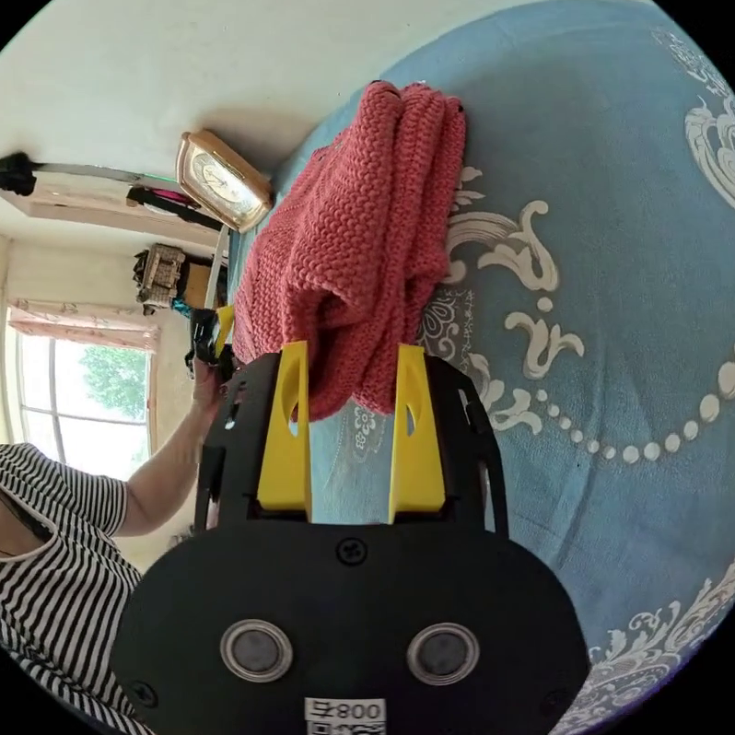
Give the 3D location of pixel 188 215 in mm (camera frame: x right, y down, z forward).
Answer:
(-738, -624, 795)

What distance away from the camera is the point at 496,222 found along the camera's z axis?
164 millimetres

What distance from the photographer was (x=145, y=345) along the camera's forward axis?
2101 mm

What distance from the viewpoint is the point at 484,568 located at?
43 millimetres

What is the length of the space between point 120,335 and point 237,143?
2.63 m

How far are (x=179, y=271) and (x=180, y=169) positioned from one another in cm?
141.4

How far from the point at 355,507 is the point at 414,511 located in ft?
0.77

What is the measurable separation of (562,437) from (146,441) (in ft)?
12.46

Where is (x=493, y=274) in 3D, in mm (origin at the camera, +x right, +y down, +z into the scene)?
(93, -66, 170)

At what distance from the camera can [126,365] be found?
209.9 cm

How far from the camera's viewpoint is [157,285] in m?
1.53

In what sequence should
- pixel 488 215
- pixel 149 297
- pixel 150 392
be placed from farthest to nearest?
pixel 150 392, pixel 149 297, pixel 488 215

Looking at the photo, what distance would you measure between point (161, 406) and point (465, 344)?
3.27 meters

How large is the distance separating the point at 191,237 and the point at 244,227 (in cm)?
116.5

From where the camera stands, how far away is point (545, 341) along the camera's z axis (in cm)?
14.2

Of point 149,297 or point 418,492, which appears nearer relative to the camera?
point 418,492

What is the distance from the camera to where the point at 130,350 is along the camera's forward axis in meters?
2.08

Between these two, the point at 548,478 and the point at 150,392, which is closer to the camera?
the point at 548,478

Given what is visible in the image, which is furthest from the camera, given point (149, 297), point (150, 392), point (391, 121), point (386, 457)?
point (150, 392)

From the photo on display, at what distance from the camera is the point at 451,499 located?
2.52 inches

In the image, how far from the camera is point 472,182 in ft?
0.58

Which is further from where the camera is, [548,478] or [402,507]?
[548,478]

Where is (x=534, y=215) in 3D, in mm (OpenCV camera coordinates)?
(120, -105, 141)
